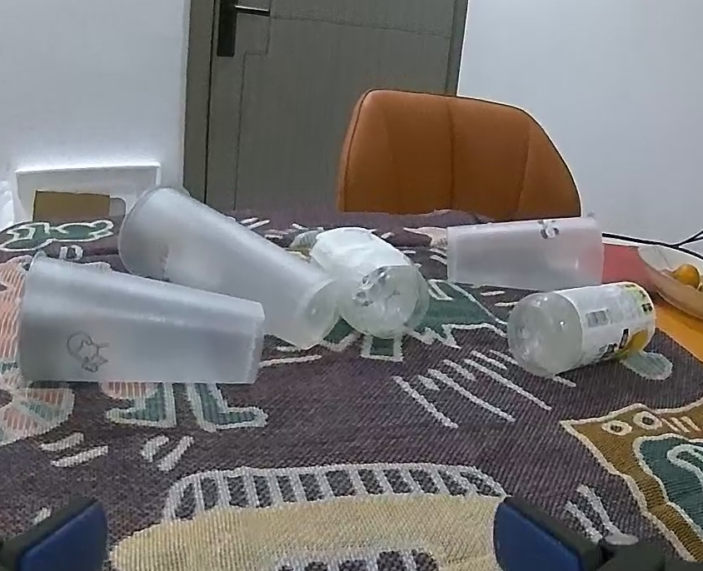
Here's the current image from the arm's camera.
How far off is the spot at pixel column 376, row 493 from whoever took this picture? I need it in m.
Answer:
0.310
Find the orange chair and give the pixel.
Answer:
column 460, row 155
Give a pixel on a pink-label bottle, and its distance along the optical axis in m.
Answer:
Not in this picture
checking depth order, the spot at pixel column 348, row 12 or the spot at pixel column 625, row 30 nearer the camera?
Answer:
spot at pixel column 625, row 30
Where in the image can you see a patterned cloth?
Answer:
column 351, row 433
